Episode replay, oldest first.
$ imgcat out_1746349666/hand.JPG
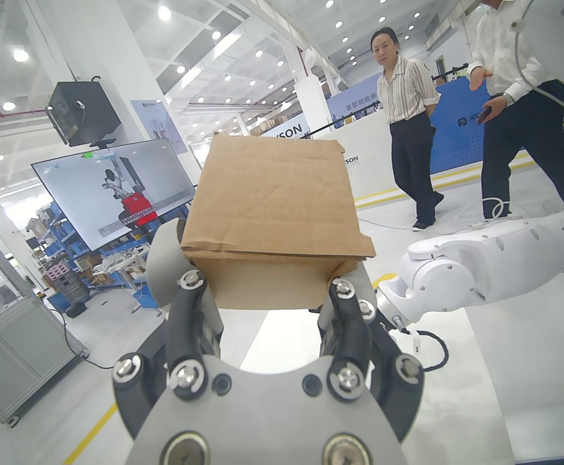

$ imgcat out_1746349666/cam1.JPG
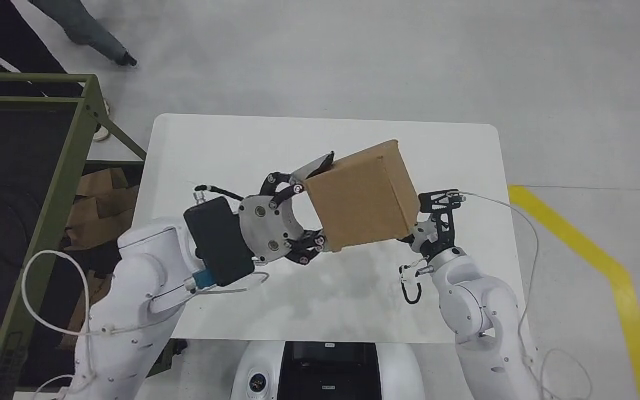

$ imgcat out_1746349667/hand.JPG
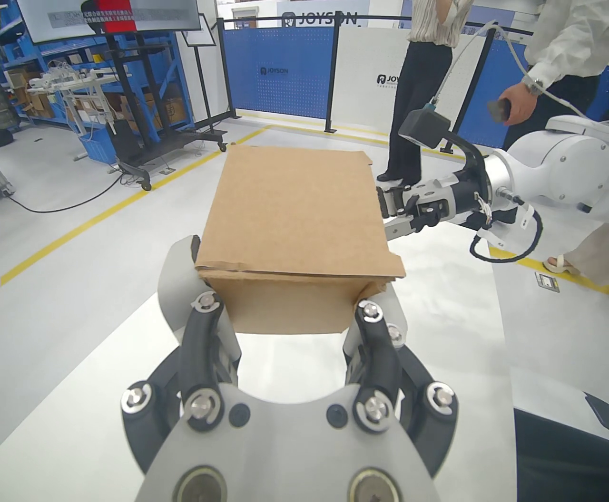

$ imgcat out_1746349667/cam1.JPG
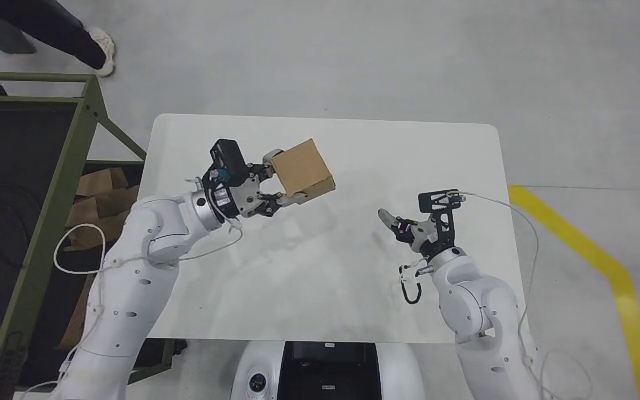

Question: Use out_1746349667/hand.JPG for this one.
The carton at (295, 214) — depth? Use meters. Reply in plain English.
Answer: The camera is 0.10 m from the carton at (295, 214).

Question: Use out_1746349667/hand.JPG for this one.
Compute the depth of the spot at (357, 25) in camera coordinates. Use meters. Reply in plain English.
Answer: 2.23 m.

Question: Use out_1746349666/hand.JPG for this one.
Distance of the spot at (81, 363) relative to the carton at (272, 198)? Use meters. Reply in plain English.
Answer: Around 3.26 m.

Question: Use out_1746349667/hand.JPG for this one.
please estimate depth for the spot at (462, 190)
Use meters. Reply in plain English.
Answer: The spot at (462, 190) sits about 0.27 m away.

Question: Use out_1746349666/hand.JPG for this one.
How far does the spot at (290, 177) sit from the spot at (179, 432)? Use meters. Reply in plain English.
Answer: I get 0.10 m.

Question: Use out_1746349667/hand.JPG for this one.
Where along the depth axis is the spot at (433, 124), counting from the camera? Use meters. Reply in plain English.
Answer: The depth is 0.23 m.

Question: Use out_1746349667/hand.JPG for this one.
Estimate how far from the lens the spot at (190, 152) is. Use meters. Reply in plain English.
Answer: The depth is 2.45 m.

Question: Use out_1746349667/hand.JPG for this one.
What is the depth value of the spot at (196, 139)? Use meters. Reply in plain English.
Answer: 2.37 m.

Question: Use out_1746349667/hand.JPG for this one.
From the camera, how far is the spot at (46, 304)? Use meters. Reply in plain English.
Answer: Estimated at 1.05 m.

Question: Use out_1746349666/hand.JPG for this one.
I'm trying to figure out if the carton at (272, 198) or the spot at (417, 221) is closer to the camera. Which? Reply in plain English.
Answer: That's the carton at (272, 198).

